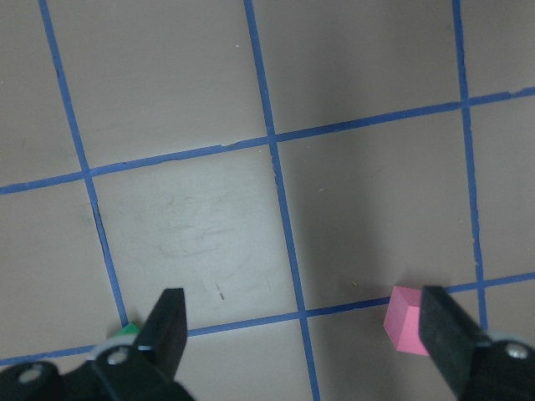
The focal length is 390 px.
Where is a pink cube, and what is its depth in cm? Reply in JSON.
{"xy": [402, 319], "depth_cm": 46.2}
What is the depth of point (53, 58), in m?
0.46
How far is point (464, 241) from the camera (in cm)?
50.2
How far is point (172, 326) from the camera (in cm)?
12.7
